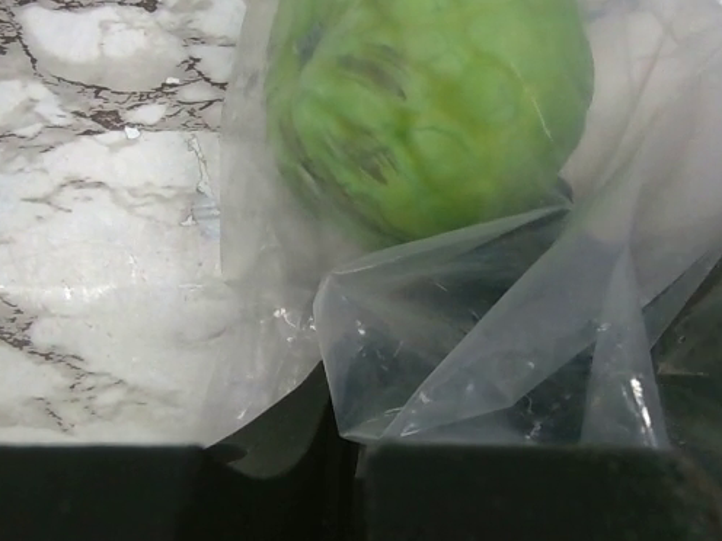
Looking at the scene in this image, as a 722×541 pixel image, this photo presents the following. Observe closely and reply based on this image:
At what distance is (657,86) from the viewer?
17.9cm

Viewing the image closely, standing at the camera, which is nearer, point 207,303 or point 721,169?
point 207,303

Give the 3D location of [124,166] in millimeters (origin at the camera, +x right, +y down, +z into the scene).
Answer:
(-62, -27, 151)

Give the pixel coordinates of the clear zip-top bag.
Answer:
(529, 311)

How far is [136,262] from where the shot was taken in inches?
5.94

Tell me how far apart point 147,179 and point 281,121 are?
0.130 ft

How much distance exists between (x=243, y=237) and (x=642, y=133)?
0.129 metres

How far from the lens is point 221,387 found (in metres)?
0.153

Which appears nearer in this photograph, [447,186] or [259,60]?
[447,186]

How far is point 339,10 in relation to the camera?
13.2 cm

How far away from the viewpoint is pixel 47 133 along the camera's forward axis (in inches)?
5.86

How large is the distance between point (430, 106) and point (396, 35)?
0.057 ft

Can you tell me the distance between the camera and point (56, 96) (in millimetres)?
150

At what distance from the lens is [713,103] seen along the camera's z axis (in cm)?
17.9

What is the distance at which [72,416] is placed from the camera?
146mm

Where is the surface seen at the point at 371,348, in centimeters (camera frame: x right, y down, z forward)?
(0.3, 1.8, 13.0)

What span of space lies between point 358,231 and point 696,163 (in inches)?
4.55

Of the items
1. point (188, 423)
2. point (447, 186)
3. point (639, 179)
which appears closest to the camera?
point (447, 186)
